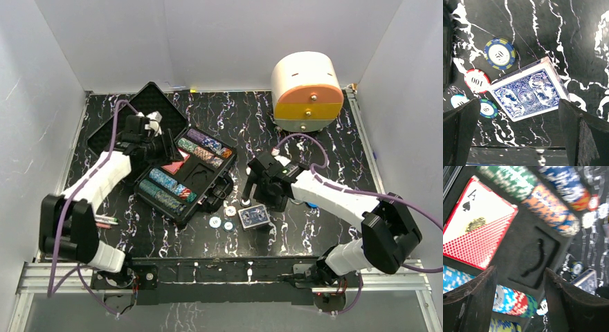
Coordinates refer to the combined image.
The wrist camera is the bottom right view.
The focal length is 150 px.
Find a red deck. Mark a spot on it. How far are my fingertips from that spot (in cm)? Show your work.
Where the fingertips would meet: pixel (519, 268), depth ≈ 14.9 cm
Red deck: pixel (476, 224), depth ≈ 17.2 cm
Forward = object depth − fingertip depth = 17.2 − 14.9 = 2.3 cm
Right of the fingertips ≈ -5.0 cm
Down from the fingertips ≈ -4.7 cm
Straight-line distance = √(forward² + right² + down²) = √(2.3² + (-5.0)² + (-4.7)²) = 7.2 cm
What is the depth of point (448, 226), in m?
0.158
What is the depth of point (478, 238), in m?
0.177
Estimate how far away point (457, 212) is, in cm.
15.9
